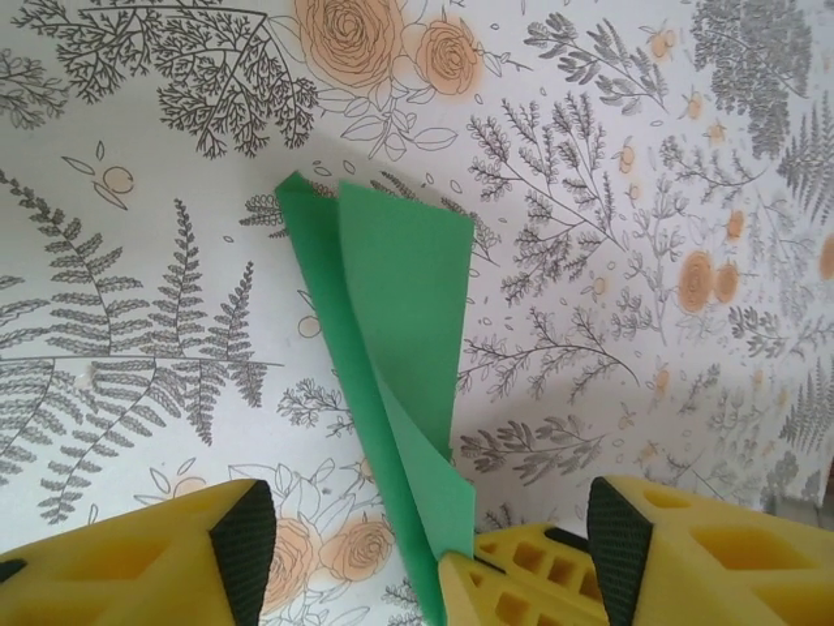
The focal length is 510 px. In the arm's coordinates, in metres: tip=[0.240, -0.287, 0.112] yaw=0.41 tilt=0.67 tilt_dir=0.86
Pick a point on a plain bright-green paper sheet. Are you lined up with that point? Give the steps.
Plain bright-green paper sheet: at (383, 260)
Where the gripper would land, going straight down: (260, 374)
Offset right in the picture ~ 0.043 m
Offset up in the picture ~ 0.037 m
Picture right, in the arm's axes = (cos(yaw), sin(yaw)) = (cos(0.41), sin(0.41)) = (0.917, 0.399)
Picture up, in the arm's axes = (-sin(yaw), cos(yaw)) = (-0.399, 0.917)
Move = offset right * picture right + offset up * picture up = 0.043 * (0.917, 0.399) + 0.037 * (-0.399, 0.917) = (0.025, 0.051) m
Goal = tip + move = (0.240, -0.287) + (0.025, 0.051) = (0.265, -0.236) m
Length of the move = sqrt(0.025**2 + 0.051**2) = 0.057 m
Lined up (within 0.02 m)? 0.057 >= 0.02, so no
